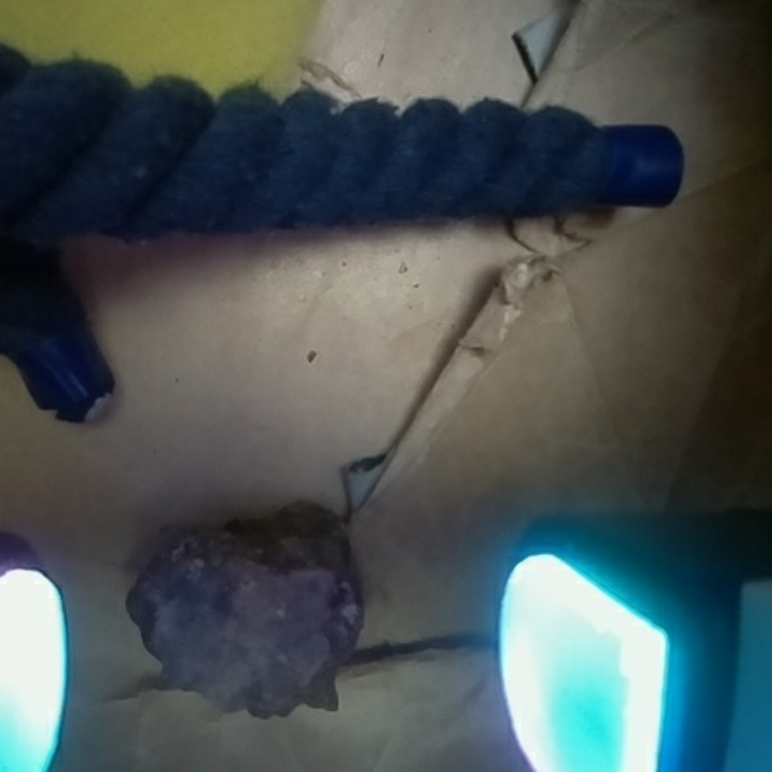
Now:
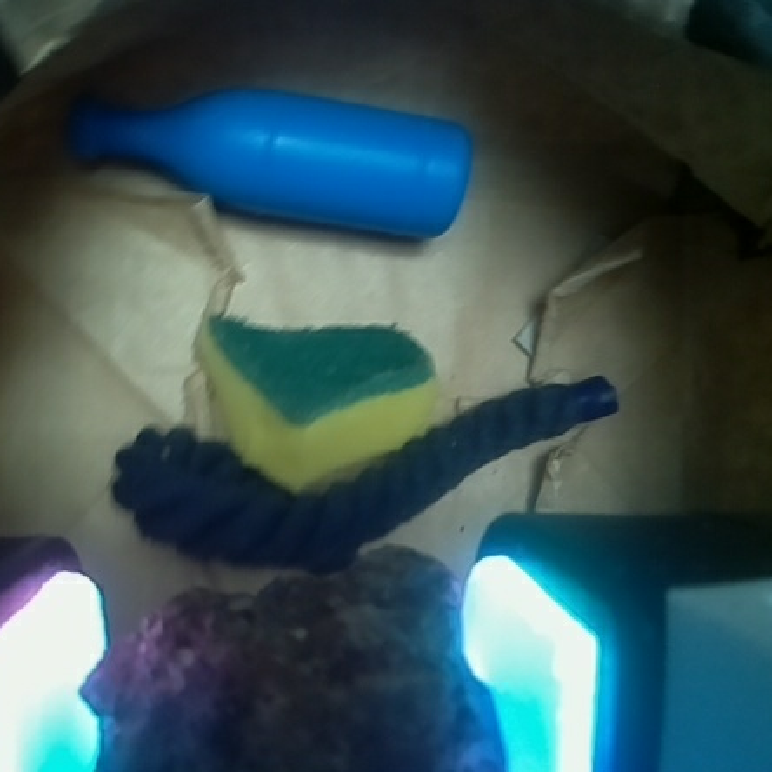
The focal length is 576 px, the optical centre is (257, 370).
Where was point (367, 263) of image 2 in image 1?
out of view
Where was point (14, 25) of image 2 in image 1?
out of view
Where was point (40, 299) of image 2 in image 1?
out of view
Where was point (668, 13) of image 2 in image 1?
out of view
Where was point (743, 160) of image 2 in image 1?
out of view
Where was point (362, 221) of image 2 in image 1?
out of view
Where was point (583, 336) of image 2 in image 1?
[636, 76]
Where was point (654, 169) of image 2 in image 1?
out of view
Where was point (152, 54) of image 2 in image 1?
out of view
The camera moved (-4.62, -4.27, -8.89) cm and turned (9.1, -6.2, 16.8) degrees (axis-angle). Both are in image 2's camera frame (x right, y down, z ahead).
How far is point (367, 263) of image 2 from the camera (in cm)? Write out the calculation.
Match in image 1: out of view, so can't triangulate
Depth ≈ 18.3 cm
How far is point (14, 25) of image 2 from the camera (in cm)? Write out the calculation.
Match in image 1: out of view, so can't triangulate
Depth ≈ 9.4 cm
